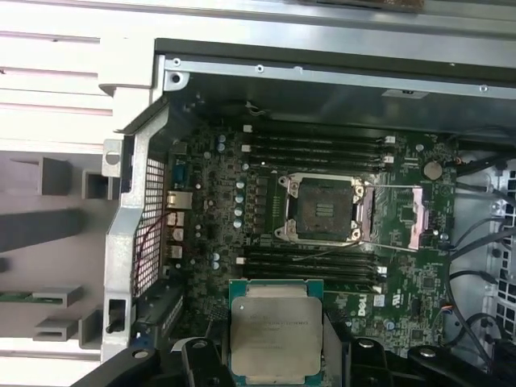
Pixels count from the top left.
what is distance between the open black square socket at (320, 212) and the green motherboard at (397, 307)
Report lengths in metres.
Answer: roughly 0.136 m
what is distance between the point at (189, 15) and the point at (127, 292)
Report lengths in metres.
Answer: roughly 0.310 m
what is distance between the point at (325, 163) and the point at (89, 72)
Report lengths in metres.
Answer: roughly 0.282 m
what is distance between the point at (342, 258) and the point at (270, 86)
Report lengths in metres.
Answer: roughly 0.208 m
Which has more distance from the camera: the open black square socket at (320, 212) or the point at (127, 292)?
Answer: the open black square socket at (320, 212)
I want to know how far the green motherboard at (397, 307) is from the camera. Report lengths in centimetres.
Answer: roughly 34.9 cm
